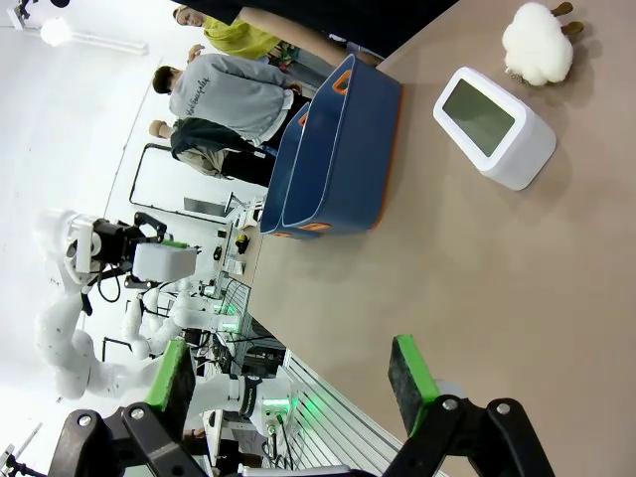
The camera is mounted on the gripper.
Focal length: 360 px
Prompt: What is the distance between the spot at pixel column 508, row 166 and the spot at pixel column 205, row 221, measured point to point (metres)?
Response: The distance is about 5.118 meters.

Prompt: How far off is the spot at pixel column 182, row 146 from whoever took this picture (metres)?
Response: The depth is 2.617 meters.

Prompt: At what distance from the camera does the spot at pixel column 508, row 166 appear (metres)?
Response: It's 0.257 meters away.

